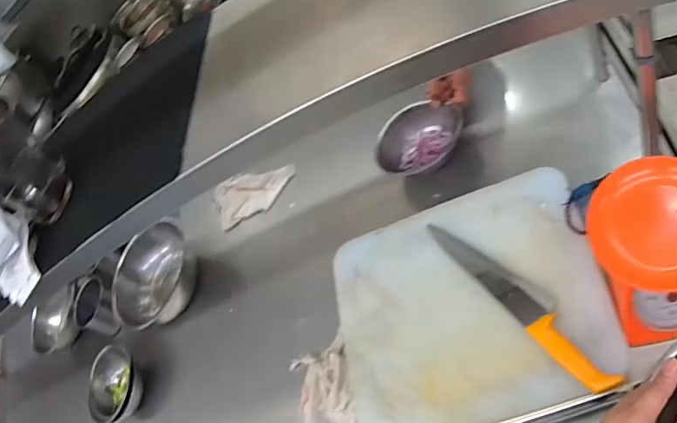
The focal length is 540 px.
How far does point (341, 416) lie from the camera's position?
753mm

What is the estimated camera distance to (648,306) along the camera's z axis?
0.578m

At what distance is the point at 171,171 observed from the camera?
1.805 feet

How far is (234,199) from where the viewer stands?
110.3 centimetres

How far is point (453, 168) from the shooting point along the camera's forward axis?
88.5 cm

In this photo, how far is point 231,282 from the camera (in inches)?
41.93

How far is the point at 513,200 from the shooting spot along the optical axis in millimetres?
762

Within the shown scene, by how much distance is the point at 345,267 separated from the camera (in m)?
0.862

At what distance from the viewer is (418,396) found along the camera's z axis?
70.0cm
